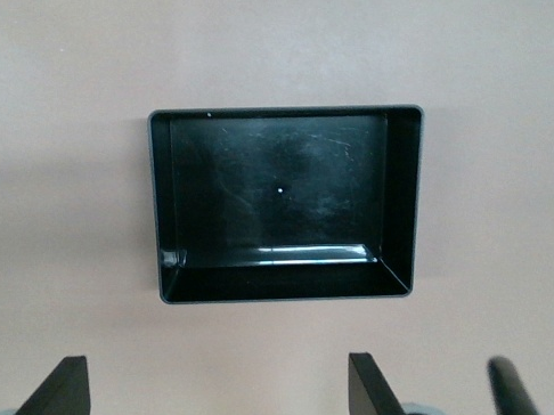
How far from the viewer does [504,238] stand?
67.5 centimetres

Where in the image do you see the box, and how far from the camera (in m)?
[286,202], 0.638 m

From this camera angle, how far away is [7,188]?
598 mm

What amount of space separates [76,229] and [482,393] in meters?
0.688

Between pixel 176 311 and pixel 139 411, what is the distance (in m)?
0.186

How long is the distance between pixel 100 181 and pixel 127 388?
1.094 feet

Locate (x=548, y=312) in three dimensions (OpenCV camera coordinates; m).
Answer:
(0.420, 0.163, 0.710)

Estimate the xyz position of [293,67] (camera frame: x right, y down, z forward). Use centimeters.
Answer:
(2.1, -18.8, 59.2)

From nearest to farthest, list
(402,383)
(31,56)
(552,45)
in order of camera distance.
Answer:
(31,56)
(552,45)
(402,383)

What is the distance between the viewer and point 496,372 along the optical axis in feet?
0.550

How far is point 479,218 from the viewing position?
0.665 metres

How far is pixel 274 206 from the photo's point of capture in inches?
25.11

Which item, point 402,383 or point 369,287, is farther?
point 402,383

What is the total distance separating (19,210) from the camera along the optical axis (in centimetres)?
60.7

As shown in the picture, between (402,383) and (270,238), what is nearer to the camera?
(270,238)

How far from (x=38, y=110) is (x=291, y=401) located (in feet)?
1.911

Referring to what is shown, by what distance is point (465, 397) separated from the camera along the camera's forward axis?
736 mm

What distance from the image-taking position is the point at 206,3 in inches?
22.17
